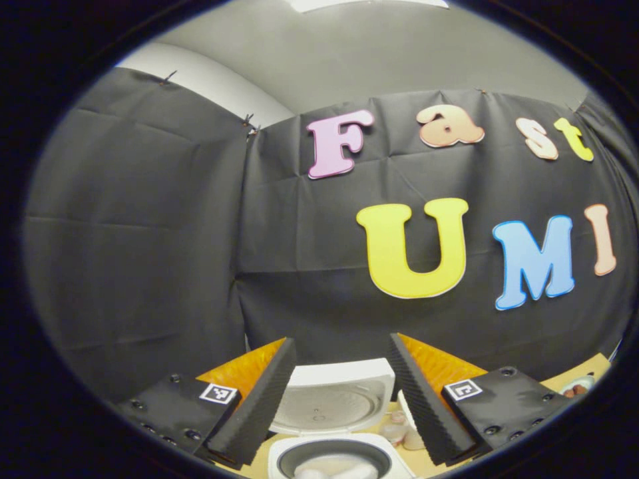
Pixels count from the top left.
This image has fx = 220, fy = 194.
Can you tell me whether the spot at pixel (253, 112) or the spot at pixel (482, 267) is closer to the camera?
The spot at pixel (482, 267), I think.
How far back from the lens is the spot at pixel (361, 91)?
Roughly 182.0cm.
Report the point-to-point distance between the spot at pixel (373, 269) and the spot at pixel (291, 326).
Estimated: 39.2cm.
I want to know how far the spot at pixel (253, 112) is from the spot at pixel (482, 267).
Straight line: 238.9cm.
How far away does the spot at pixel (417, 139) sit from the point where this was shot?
69.0cm, roughly.
